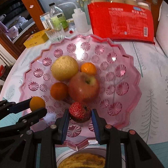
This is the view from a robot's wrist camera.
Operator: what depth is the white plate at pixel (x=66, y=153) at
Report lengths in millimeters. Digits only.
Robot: 152
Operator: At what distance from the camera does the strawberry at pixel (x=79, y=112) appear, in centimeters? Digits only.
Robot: 10.4
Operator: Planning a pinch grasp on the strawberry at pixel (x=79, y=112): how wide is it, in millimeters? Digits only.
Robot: 33
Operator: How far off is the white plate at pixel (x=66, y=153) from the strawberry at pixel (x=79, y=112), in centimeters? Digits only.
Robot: 13.8
